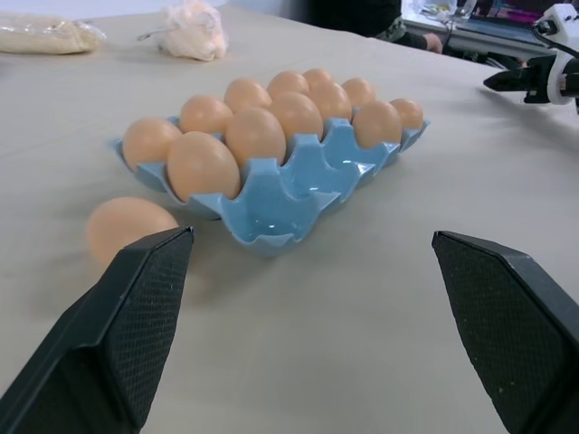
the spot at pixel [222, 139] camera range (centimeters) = 24.0
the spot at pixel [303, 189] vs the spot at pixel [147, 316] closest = spot at pixel [147, 316]
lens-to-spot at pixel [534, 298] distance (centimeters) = 6.3
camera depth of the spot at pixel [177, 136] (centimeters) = 22.3
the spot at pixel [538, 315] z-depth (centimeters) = 6.2
